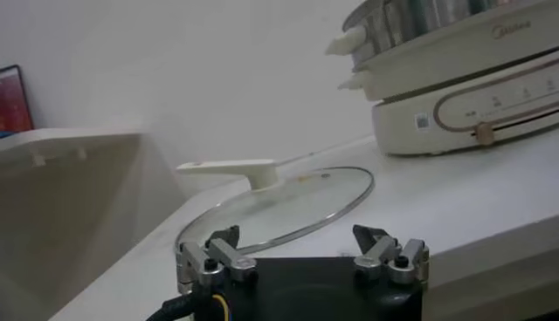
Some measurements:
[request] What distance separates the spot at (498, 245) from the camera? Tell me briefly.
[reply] Depth: 18.1 cm.
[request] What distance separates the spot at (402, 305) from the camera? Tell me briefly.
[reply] Depth: 12.4 cm.
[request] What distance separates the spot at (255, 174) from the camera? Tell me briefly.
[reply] Depth: 40.0 cm.
